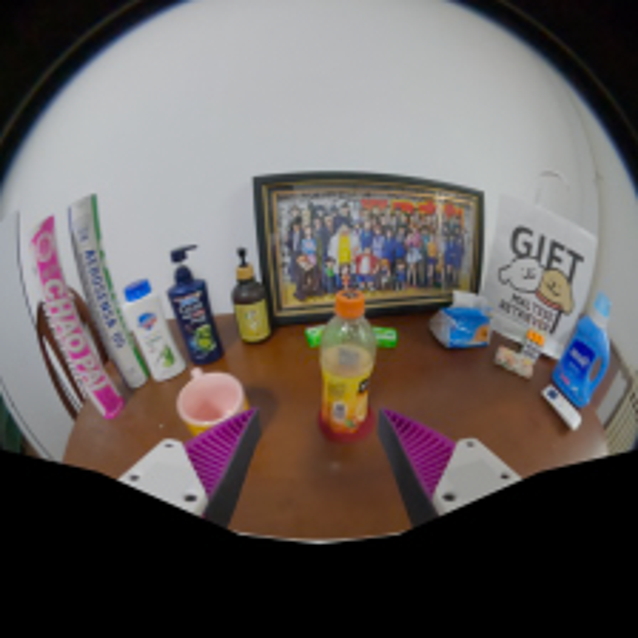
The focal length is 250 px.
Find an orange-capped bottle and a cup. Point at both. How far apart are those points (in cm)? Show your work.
Orange-capped bottle: at (348, 343), depth ≈ 25.2 cm
Cup: at (209, 400), depth ≈ 33.6 cm
Gap in the image plane ≈ 22.1 cm
Depth gap = 33.6 - 25.2 = 8.4 cm
Total distance = sqrt(gap in the image plane^2 + depth gap^2) = sqrt(22.1^2 + 8.4^2) = 23.6 cm
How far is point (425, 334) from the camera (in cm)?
55.8
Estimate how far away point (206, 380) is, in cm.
32.7
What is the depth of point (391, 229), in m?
0.561
